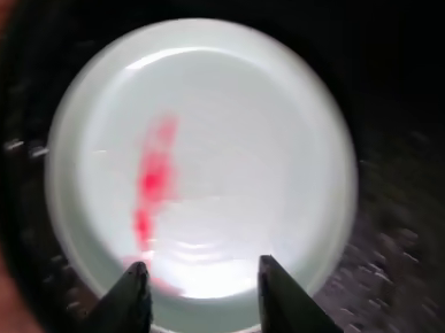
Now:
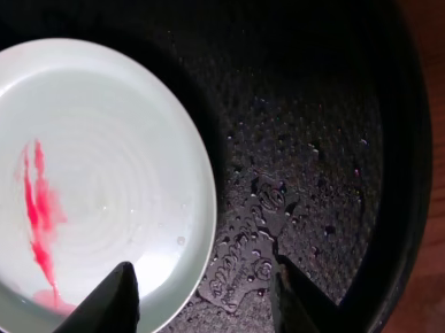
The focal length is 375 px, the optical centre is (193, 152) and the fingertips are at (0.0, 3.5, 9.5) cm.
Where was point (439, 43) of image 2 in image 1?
out of view
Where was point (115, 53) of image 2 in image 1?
[286, 54]
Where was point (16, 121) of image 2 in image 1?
[156, 90]
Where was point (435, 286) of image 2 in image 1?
out of view
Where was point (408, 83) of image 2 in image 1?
out of view
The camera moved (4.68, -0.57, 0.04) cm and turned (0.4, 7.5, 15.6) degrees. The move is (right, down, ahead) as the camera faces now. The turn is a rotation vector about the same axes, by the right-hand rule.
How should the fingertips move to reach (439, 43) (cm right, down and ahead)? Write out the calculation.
In image 1: out of view, so can't triangulate
Depth ~ 18.9 cm
Right of the camera ~ 12.6 cm
Down from the camera ~ -5.6 cm
Offset = (right, down, depth) - fingertips = (12.6, -5.6, 18.9) - (0.0, 3.5, 9.5) = (12.6, -9.1, 9.4) cm
Is that point where the fingertips would close? no
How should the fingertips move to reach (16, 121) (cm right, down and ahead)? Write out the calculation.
In image 1: (156, 90)
Lens distortion: small
Corrected for the turn = (156, 90) rotated by (-0.4, -7.5, -15.6) degrees = (91, 110)
Parallax in x = 91 - 16 = 75 px
Pixels from centre = 91 - 193 = -102 px
Depth = (focal length * move right - pixels from centre * move ahead) / parallax = (375 * 4.68 - (-102) * 0.04) / 75 = (1755 - (-4.08)) / 75 = 1759.08 / 75 = 23.5 cm
Right of the camera = (x - centre x) * depth / focal length = (16 - 193) * 23.5 / 375 = -11.1 cm
Down from the camera = (y - centre y) * depth / focal length = (121 - 152) * 23.5 / 375 = -1.9 cm
Offset = (right, down, depth) - fingertips = (-11.1, -1.9, 23.5) - (0.0, 3.5, 9.5) = (-11.1, -5.4, 14.0) cm
Is that point where the fingertips would close? no
